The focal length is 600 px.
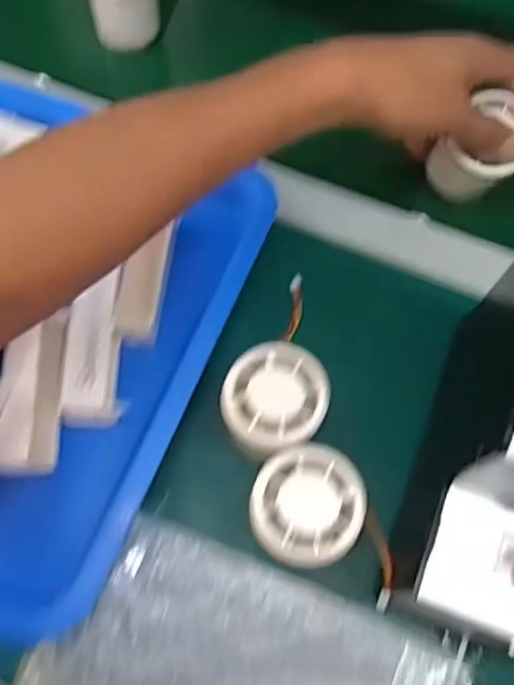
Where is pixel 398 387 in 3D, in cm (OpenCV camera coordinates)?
(10.0, 3.3, 43.5)

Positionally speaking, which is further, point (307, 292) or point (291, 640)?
point (307, 292)

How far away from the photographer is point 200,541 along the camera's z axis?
348mm

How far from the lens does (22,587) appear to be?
33.0 cm

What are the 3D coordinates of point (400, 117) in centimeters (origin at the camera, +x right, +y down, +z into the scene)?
(8.3, -13.0, 36.2)

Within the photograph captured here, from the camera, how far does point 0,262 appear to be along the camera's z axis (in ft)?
0.81

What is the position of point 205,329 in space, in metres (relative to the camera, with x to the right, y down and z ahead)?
(-0.032, -0.007, 0.374)

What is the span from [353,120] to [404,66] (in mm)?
38

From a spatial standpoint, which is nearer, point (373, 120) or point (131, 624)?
point (131, 624)

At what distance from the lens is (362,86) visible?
1.130ft

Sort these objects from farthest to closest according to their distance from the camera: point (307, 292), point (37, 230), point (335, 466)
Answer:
point (307, 292), point (335, 466), point (37, 230)

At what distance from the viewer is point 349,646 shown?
0.33m

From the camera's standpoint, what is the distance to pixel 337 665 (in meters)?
0.33

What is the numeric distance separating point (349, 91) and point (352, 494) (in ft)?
0.72

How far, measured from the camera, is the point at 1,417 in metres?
0.35

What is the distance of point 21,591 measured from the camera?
1.078 ft

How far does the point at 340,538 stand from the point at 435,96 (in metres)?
0.26

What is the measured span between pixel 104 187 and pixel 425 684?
30.9 cm

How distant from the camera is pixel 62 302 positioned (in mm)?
287

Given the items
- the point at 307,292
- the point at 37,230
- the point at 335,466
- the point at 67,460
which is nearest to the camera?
the point at 37,230

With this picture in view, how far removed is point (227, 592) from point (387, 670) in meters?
0.10

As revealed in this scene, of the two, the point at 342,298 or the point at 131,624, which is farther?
the point at 342,298

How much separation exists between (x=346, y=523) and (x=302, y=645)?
8.2cm
